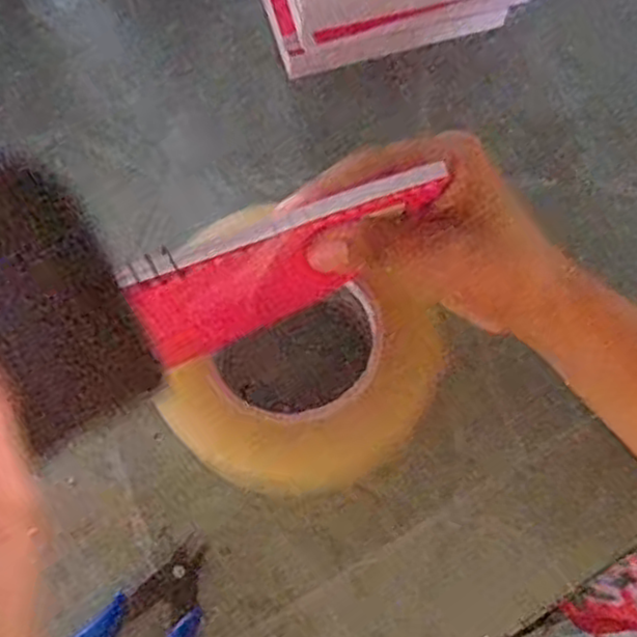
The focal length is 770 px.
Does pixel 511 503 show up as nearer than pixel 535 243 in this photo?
No

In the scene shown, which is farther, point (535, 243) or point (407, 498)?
point (407, 498)

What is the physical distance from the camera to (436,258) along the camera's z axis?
29.4cm

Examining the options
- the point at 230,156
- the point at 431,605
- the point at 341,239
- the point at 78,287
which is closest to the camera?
the point at 78,287

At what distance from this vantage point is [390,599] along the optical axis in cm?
35.3

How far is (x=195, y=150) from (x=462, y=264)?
0.659 ft

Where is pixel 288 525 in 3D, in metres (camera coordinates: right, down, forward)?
(-0.013, 0.100, 0.360)

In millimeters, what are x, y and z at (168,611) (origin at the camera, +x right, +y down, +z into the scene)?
(-68, 135, 346)

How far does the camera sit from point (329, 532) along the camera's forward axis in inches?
14.20

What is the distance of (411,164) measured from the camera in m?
0.283

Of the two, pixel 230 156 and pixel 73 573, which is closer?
pixel 73 573

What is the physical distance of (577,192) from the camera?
1.490 ft

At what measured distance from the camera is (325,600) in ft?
1.156

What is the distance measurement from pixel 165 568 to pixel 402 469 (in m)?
0.120

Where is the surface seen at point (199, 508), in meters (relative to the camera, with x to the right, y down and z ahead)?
(-0.056, 0.092, 0.362)

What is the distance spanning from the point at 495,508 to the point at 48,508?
0.214m

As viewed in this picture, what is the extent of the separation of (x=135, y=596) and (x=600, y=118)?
36.9 cm

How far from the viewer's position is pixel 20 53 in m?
0.494

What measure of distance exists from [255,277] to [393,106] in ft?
0.672

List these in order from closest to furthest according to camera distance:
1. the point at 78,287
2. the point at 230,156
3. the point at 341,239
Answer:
1. the point at 78,287
2. the point at 341,239
3. the point at 230,156

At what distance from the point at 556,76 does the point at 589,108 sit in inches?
1.09

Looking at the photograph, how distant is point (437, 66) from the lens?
453 millimetres

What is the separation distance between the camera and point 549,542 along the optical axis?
359 mm
